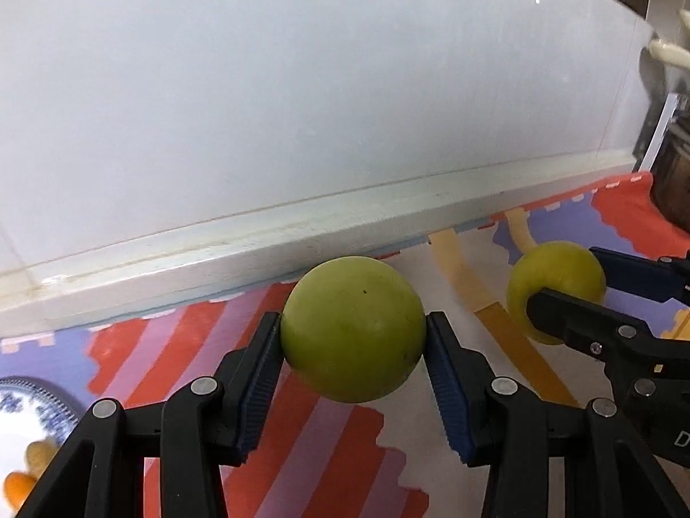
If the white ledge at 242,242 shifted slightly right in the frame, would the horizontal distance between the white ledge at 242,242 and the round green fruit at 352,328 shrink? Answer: yes
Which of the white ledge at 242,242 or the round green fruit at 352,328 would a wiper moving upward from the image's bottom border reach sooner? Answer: the round green fruit
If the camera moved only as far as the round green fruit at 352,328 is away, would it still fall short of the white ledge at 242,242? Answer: yes
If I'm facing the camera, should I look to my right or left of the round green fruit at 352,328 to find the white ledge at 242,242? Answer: right
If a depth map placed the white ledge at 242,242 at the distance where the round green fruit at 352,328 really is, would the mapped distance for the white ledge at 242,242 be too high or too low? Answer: too low
